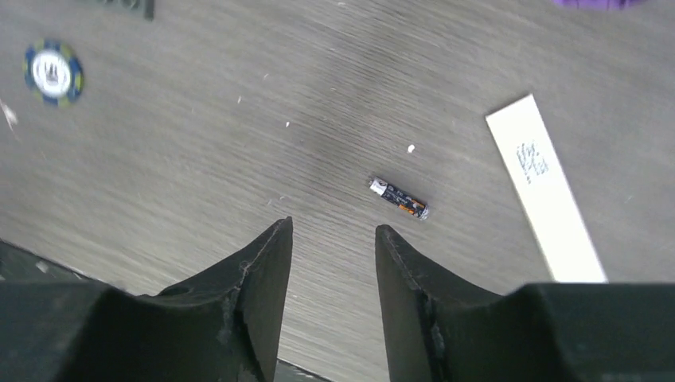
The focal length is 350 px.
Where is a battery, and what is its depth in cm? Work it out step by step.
Pixel: (392, 194)
Edge pixels: (370, 181), (427, 214)
Span in the image = sqrt((427 - 370)**2 + (214 - 181)**2) = 66 px
Physical span ~ 4.4 cm
Depth = focal length * physical span / span in the image = 350 * 4.4 / 66 = 23.3 cm
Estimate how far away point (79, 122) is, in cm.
23.6
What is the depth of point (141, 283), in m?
0.264
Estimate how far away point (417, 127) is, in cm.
21.7
